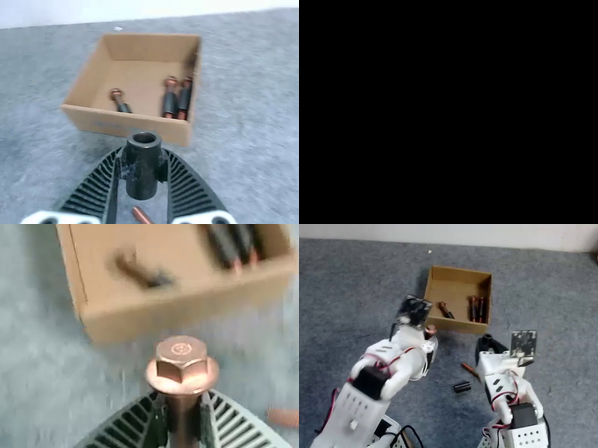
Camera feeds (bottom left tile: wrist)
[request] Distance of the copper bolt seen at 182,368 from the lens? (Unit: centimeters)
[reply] Around 11.1 centimeters.
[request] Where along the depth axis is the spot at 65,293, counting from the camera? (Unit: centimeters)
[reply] Close to 30.8 centimeters.
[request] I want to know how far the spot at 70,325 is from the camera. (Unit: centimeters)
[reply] Around 29.7 centimeters.
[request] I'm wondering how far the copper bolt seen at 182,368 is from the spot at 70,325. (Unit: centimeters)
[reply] 19.9 centimeters or so.
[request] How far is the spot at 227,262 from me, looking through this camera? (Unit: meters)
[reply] 0.296 meters, roughly.
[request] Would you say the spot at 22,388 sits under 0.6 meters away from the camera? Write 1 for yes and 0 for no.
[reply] 1
